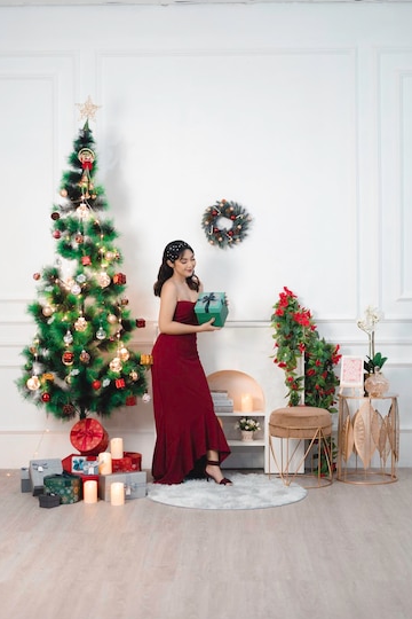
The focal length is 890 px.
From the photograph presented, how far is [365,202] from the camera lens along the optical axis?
21.2 feet

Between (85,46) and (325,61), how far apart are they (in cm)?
175

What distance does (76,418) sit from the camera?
21.2 feet

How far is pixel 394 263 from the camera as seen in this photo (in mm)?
6451

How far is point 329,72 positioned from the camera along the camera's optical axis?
6.47 metres

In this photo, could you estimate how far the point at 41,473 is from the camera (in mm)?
5591

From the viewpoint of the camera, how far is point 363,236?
6469mm

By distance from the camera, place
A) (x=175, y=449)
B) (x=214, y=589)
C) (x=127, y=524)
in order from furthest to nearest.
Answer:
(x=175, y=449)
(x=127, y=524)
(x=214, y=589)

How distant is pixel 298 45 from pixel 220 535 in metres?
3.65

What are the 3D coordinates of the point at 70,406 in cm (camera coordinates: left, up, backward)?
(90, -65, -593)

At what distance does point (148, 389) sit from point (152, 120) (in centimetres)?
196

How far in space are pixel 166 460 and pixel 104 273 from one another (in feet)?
4.25

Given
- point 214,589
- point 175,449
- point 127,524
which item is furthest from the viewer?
point 175,449

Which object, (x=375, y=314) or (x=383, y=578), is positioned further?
(x=375, y=314)

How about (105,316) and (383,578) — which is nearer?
(383,578)

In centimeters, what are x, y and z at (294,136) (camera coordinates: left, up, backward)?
(-65, 125, -648)

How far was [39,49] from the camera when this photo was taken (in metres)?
6.50

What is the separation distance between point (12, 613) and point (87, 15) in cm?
449

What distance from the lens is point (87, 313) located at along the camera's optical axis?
589 centimetres

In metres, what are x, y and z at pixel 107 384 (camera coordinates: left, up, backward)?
(0.65, -0.49, -5.84)

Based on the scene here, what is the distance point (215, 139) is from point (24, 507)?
115 inches

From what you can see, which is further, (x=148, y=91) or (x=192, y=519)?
(x=148, y=91)

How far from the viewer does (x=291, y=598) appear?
3.62 m
